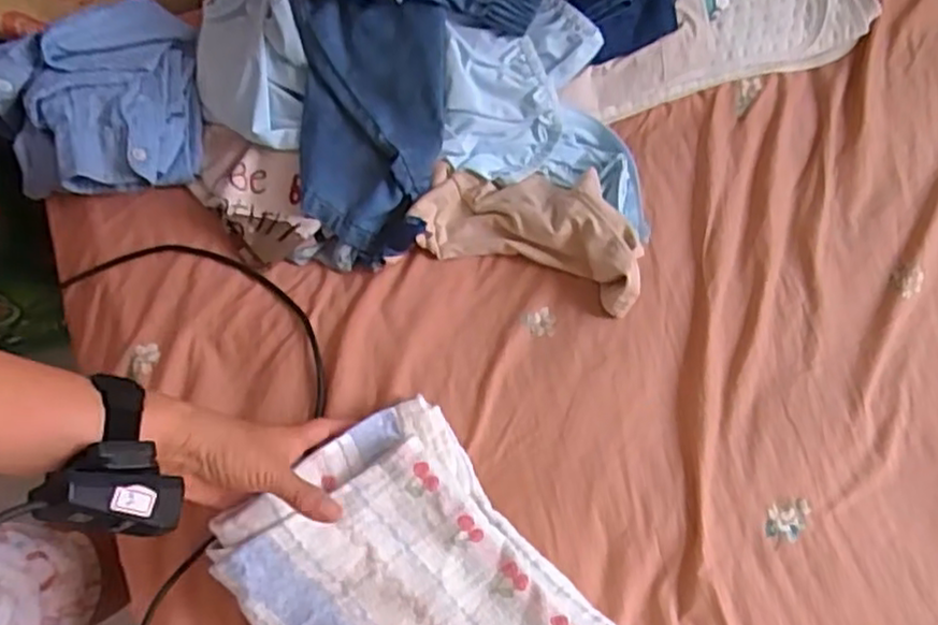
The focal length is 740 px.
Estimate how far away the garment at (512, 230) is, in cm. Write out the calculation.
Edge pixels: (410, 209), (641, 286)
True size ≈ 20.4 cm
Size in the image = √((641 − 410)² + (286 − 209)²) = 243 px
Depth = focal length × true size ÷ size in the image = 740 × 20.4 ÷ 243 = 62.1 cm
